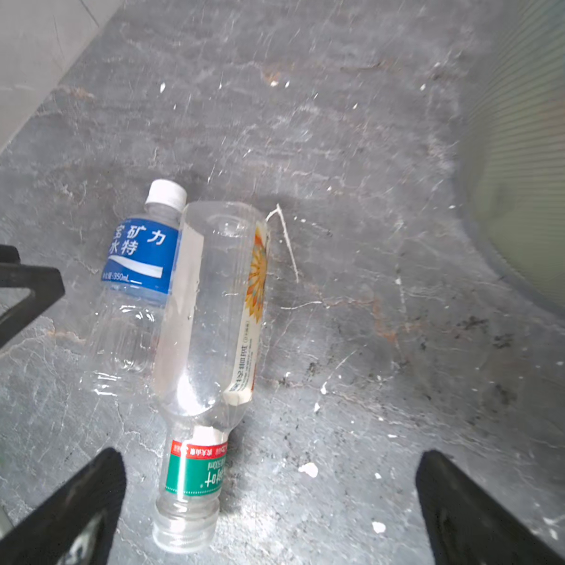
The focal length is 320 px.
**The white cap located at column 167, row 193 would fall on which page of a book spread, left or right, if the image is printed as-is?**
left

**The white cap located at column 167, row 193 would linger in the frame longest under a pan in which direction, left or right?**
left

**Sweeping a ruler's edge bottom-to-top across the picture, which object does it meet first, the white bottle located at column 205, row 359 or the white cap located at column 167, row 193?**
the white bottle

